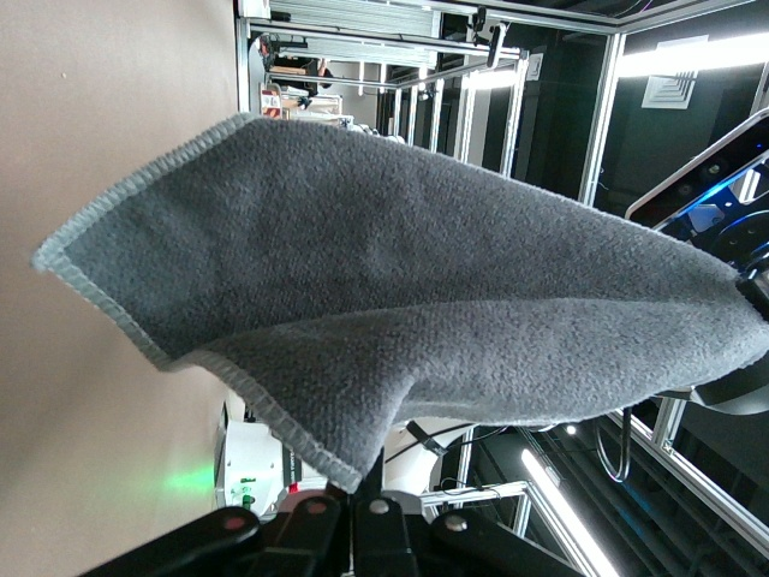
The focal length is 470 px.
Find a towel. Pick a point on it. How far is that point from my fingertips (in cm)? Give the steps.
Where the fingertips would meet: pixel (359, 469), depth ≈ 16.4 cm
Towel: pixel (367, 283), depth ≈ 15.9 cm
Forward = object depth - fingertip depth = 15.9 - 16.4 = -0.5 cm
Right of the fingertips ≈ 0.3 cm
Down from the fingertips ≈ -6.6 cm
Total distance = √(forward² + right² + down²) = √((-0.5)² + 0.3² + (-6.6)²) = 6.6 cm
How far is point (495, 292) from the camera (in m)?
0.168
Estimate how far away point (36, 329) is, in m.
0.242
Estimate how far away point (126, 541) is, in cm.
37.1
